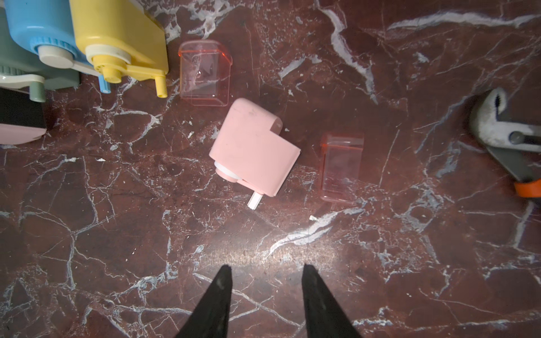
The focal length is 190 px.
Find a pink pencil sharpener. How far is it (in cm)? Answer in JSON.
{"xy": [254, 149], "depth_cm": 17.5}
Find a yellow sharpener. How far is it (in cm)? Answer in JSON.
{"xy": [117, 38], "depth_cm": 17.8}
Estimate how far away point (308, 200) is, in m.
0.222
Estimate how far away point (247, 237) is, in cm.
23.7
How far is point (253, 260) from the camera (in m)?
0.236
